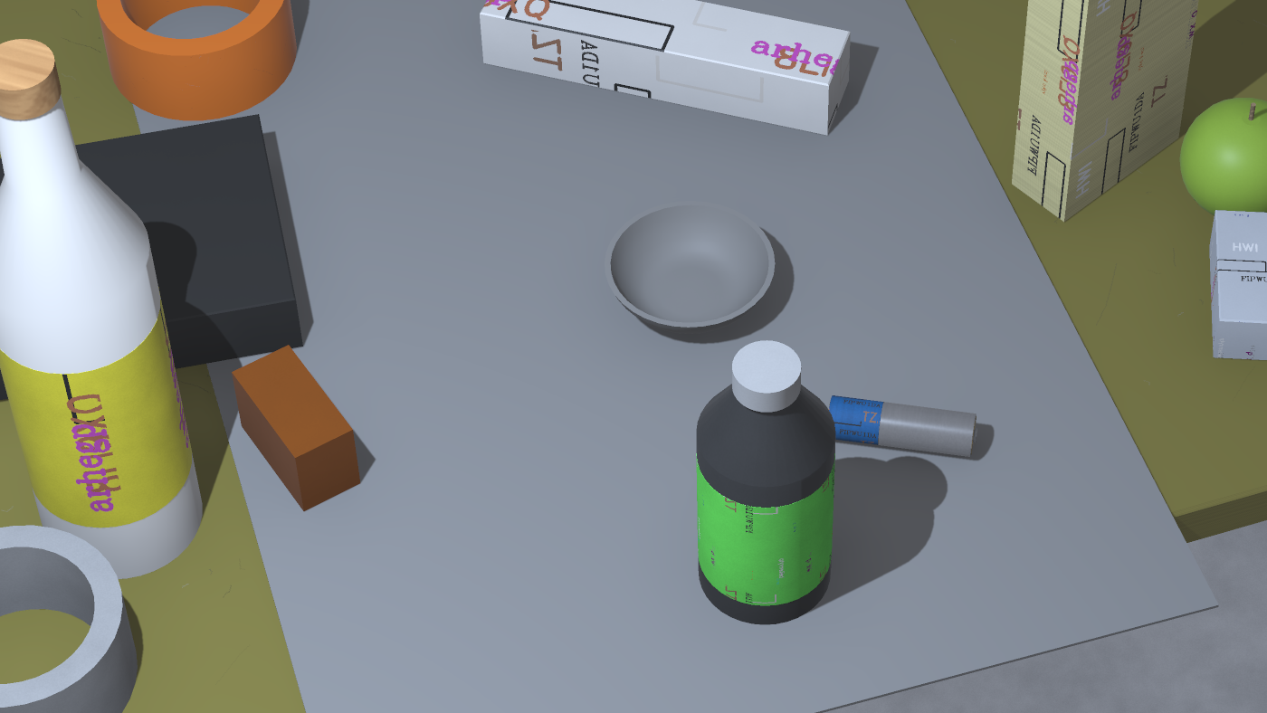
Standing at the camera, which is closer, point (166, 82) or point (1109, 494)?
point (1109, 494)

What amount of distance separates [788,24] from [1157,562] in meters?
0.366

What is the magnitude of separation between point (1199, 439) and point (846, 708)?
682 millimetres

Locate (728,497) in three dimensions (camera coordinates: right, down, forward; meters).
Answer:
(0.042, 0.062, 1.451)

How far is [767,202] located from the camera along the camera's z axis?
1.689 m

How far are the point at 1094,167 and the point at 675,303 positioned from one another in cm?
22.5

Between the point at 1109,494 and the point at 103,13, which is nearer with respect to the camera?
the point at 1109,494

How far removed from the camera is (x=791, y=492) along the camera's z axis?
1.444 metres

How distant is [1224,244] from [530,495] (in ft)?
1.205

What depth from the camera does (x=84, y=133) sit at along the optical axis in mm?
1736

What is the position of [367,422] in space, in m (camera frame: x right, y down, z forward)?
(-0.130, 0.032, 1.601)

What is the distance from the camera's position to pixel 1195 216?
1.678 m

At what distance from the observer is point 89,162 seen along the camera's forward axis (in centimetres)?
166.9

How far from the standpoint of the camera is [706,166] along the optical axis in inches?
67.20

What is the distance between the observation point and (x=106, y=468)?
1.482 metres

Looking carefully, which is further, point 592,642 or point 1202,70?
point 1202,70

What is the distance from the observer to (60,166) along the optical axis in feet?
4.495

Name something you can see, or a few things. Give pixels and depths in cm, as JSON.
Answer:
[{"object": "bottle", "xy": [86, 338], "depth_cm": 141.5}, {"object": "box", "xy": [678, 54], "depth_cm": 170.8}]
